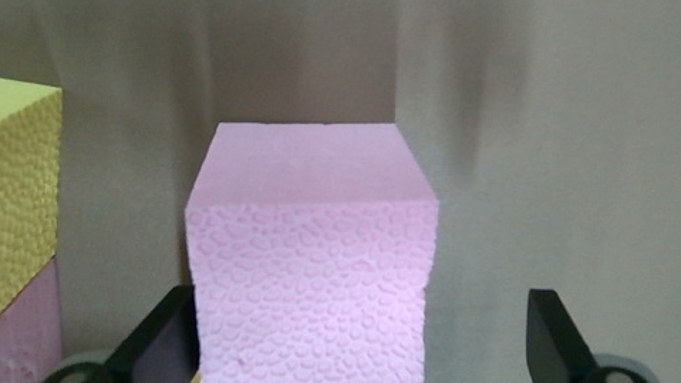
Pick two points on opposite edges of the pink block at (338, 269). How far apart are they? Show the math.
Real size ~ 5.4 cm
Endpoints: (191, 269), (430, 269)
Apparent size = 430 - 191 = 239 px
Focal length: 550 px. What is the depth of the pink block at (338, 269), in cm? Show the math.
Depth = focal length * real size / apparent size = 550 * 5.4 / 239 = 12.4 cm
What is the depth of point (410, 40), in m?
0.185
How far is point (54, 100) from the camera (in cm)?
17.2
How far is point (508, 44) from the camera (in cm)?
18.9
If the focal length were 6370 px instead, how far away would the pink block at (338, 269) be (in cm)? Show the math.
Depth = focal length * real size / apparent size = 6370 * 5.4 / 239 = 143.9 cm
